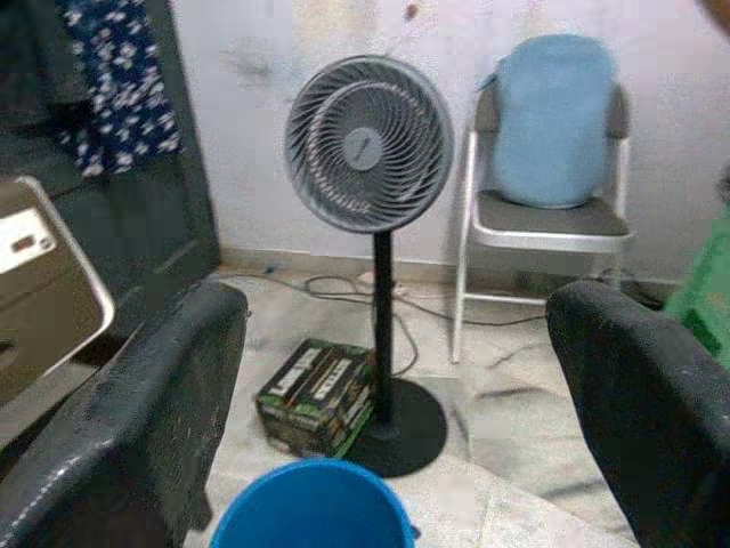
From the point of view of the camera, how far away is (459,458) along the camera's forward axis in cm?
101.1

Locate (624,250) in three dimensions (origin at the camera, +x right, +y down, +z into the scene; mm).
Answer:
(587, -46, 1050)

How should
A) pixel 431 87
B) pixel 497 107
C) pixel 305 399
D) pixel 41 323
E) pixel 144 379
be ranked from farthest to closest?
pixel 497 107 → pixel 305 399 → pixel 431 87 → pixel 41 323 → pixel 144 379

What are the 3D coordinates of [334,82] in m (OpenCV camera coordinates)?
(-0.045, -0.278, 0.684)

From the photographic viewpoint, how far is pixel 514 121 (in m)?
1.20

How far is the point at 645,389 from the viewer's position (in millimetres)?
69

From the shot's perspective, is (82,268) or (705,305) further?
(705,305)

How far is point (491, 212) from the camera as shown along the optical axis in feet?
3.86

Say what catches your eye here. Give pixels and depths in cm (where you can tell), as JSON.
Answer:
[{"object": "grey pedestal fan", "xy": [368, 150], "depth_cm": 71.5}, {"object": "light blue cushion", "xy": [552, 120]}, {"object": "metal folding chair", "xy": [548, 223]}, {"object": "dark green box", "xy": [318, 393], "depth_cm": 101.7}]

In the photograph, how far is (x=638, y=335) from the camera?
73 millimetres

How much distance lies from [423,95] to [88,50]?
2.655 ft

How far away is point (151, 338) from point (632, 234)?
1171mm

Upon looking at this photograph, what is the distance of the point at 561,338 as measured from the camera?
0.322 ft

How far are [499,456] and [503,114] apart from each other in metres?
0.84

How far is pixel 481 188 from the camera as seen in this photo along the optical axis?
131.7 centimetres

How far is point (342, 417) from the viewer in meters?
1.01

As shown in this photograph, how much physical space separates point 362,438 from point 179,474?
3.386 feet

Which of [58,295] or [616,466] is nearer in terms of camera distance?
[616,466]
